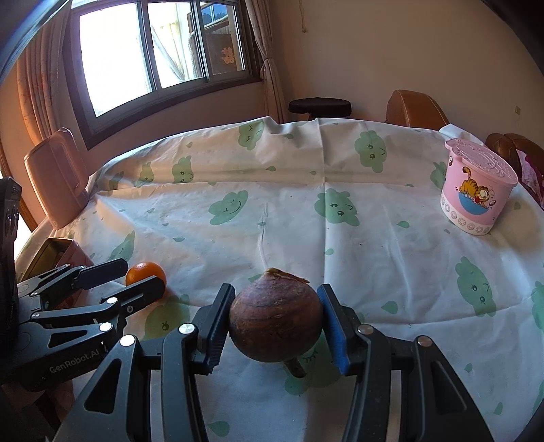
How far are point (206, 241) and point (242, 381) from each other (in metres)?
0.136

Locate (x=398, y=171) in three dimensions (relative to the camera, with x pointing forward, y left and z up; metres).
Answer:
(0.232, -0.165, 0.084)

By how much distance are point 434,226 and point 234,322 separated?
0.215m

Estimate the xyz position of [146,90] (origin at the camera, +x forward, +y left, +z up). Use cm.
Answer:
(96.6, 87.2, 98.2)

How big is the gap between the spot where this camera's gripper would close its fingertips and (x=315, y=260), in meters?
0.051

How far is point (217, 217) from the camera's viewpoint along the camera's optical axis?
229 mm

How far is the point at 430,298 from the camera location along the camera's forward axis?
12.4 centimetres

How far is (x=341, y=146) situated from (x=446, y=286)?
0.210 m

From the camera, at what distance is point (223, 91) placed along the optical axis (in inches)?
56.94

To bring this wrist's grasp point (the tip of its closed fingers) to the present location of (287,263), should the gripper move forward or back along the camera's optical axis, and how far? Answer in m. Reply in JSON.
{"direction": "forward", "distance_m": 0.039}

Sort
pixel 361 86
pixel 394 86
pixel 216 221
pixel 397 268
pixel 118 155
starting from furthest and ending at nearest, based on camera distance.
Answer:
1. pixel 361 86
2. pixel 394 86
3. pixel 118 155
4. pixel 216 221
5. pixel 397 268

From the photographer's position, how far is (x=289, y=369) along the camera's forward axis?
0.100m

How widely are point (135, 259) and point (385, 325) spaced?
244 mm

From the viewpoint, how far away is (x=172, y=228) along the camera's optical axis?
0.735 ft

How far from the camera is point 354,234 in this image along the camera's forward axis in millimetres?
182

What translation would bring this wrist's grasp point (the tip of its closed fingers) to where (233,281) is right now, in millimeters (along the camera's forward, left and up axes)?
(34, 34, -1)

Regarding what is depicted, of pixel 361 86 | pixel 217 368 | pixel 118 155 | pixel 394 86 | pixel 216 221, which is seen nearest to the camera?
pixel 217 368

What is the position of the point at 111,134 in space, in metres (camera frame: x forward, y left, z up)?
(0.827, 0.943, 0.578)

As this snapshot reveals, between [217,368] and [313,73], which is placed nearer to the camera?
[217,368]

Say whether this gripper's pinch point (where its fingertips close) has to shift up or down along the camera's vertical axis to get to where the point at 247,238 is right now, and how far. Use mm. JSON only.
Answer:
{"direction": "up", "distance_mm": 32}

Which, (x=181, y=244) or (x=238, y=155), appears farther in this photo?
(x=238, y=155)

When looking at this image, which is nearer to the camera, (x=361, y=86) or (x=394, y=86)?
(x=394, y=86)

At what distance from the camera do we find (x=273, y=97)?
1.849 m

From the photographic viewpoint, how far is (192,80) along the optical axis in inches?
48.24

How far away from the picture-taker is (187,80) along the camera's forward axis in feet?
3.904

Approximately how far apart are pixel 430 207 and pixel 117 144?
140.0cm

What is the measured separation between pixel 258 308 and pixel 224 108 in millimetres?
1874
